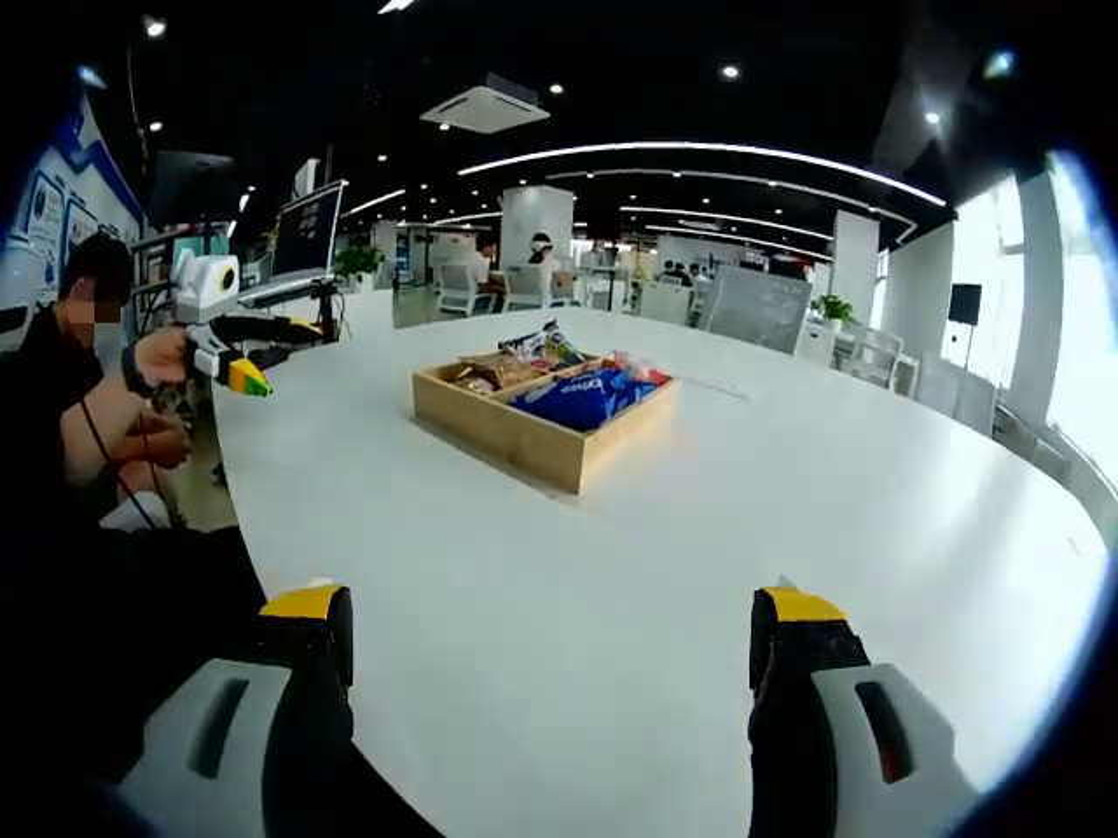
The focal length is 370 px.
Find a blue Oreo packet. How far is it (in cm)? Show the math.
Position in the image: (580, 402)
Edges: (578, 375), (591, 429)
Size in the image = sqrt((591 - 578)^2 + (429 - 375)^2) = 56 px
Real size ≈ 4.1 cm
Depth = focal length * real size / size in the image = 370 * 4.1 / 56 = 27.1 cm
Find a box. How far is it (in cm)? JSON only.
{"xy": [552, 453], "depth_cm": 26.5}
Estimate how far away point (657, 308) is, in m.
5.279
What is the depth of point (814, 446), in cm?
36.1
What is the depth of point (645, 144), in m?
3.285
